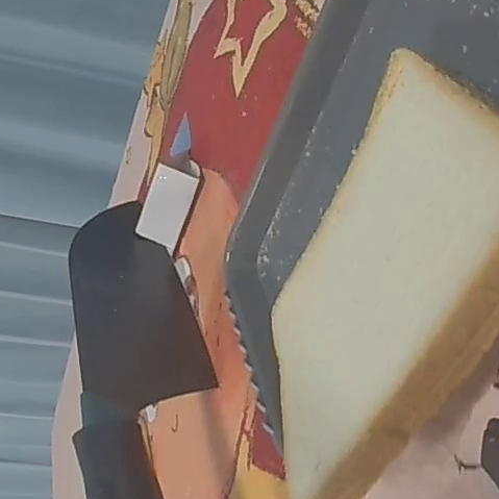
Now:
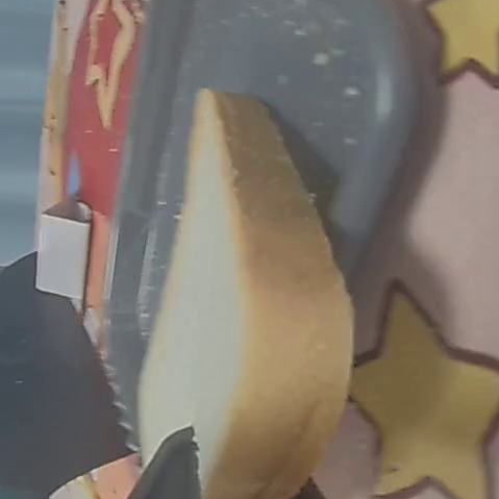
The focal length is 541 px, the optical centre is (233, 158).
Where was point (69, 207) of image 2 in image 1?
[179, 163]
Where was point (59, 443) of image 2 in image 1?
[147, 366]
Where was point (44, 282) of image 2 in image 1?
[143, 227]
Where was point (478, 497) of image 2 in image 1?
out of view
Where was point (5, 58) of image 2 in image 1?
[101, 27]
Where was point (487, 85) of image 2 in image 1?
out of view
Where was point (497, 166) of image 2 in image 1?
out of view
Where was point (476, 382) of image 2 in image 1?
out of view
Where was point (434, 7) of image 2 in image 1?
out of view
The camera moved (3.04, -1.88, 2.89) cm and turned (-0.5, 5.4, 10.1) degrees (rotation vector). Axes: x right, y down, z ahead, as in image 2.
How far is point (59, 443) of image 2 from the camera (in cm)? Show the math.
Same point in image 1: (147, 366)
Lens distortion: too large to triangulate
Estimated depth ≈ 20.9 cm
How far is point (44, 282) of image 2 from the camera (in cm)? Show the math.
Same point in image 1: (143, 227)
Lens distortion: too large to triangulate
Estimated depth ≈ 29.3 cm
